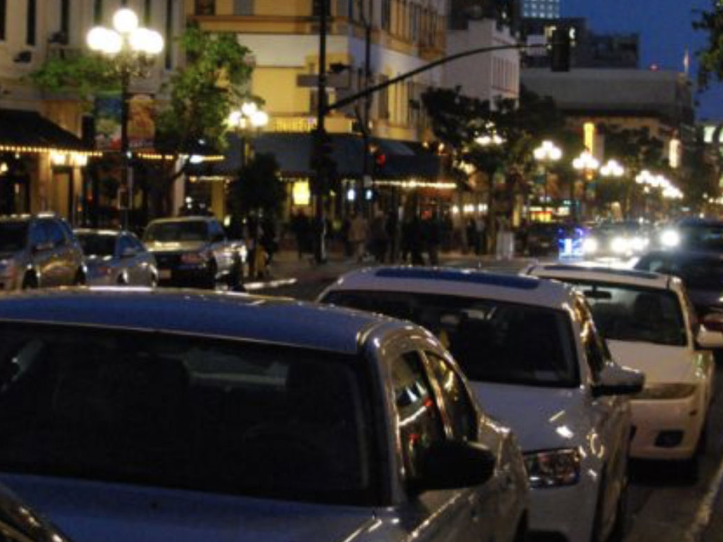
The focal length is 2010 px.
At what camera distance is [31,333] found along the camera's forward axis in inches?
263

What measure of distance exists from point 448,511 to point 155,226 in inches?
1424

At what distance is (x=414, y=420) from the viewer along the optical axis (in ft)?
22.2

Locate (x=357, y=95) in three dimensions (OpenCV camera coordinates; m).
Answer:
(-0.10, -4.27, 48.83)

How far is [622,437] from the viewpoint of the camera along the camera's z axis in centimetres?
1124

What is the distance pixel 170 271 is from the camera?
1591 inches

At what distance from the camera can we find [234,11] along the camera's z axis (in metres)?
76.1

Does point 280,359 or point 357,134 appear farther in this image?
point 357,134

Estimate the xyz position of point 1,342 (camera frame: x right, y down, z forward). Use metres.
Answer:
(-1.20, 0.24, 6.69)

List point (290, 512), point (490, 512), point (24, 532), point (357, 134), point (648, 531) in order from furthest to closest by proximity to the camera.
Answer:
1. point (357, 134)
2. point (648, 531)
3. point (490, 512)
4. point (290, 512)
5. point (24, 532)

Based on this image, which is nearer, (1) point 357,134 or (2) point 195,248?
(2) point 195,248

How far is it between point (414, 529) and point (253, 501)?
0.49 m

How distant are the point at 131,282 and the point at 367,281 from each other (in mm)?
23254

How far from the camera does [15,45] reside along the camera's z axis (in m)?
47.0

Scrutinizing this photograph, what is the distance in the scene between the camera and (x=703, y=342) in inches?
614

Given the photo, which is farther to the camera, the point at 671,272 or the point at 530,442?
the point at 671,272

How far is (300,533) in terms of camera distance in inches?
224

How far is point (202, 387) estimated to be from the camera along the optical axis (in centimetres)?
650

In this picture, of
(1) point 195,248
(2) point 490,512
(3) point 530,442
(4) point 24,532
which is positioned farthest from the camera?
(1) point 195,248

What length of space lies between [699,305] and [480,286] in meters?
14.6

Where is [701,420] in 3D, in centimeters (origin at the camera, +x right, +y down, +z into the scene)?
(258, 113, 1517)

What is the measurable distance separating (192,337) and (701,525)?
7.07 meters

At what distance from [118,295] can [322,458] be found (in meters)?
1.13
